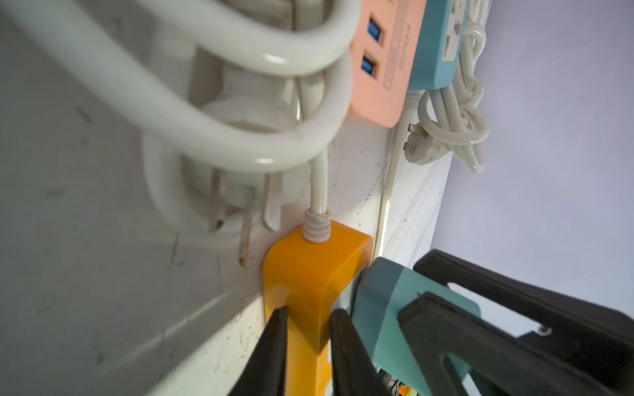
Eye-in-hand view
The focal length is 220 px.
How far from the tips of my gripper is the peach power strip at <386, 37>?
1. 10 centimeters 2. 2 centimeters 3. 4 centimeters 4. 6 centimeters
1
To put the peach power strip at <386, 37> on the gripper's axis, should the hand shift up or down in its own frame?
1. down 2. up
2
